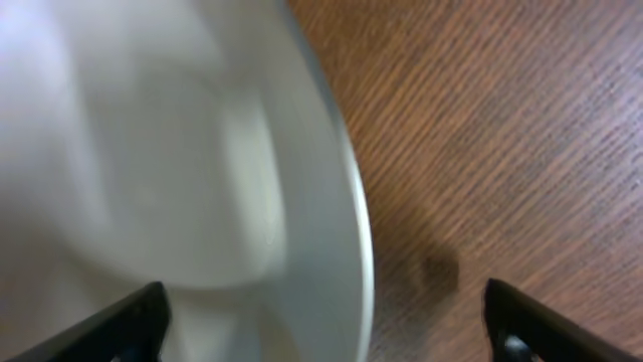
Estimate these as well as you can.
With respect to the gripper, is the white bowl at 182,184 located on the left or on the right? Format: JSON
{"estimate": "left"}
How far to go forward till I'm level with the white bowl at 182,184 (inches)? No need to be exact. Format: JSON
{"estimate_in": 2}
